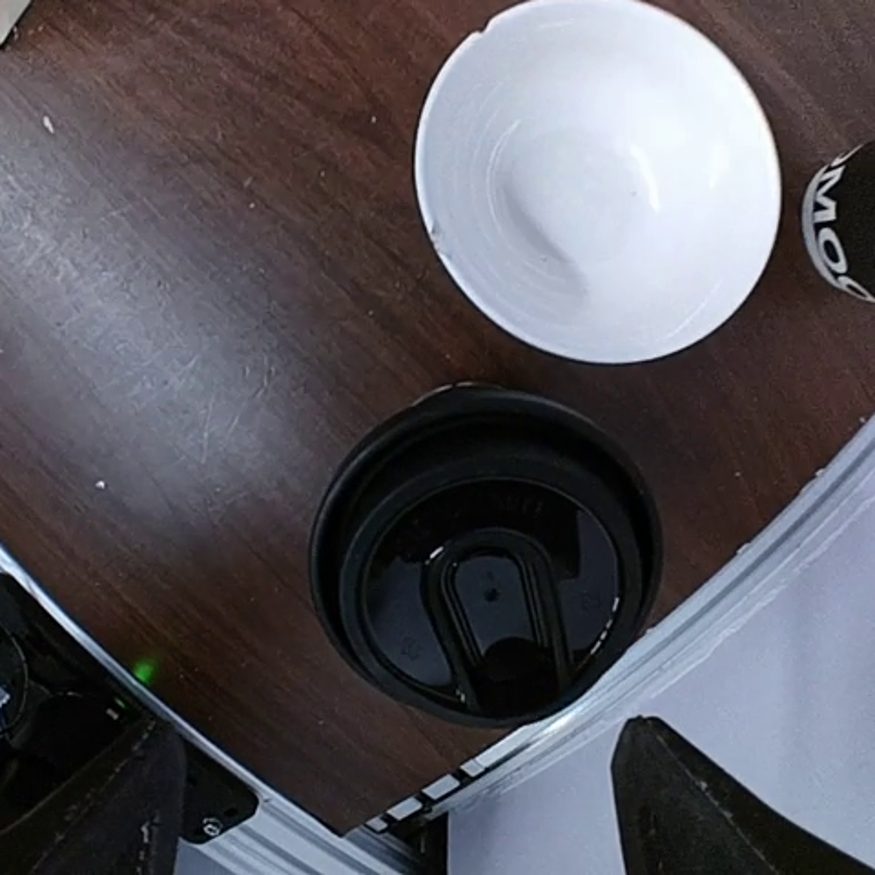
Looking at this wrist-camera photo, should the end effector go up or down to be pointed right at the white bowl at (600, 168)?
up
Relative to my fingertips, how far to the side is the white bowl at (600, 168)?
3.0 in to the right
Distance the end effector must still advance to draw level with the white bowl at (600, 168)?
6.6 in
